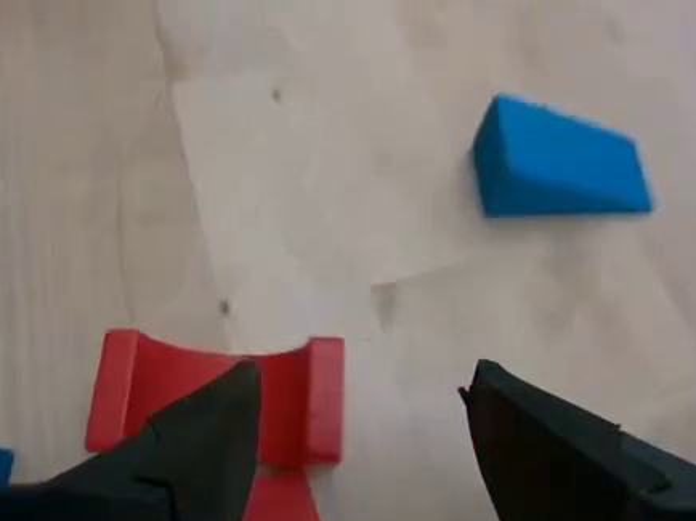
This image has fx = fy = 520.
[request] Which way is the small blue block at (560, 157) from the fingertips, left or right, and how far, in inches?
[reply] right 2.5 inches
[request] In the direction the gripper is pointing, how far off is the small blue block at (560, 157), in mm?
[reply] 69 millimeters
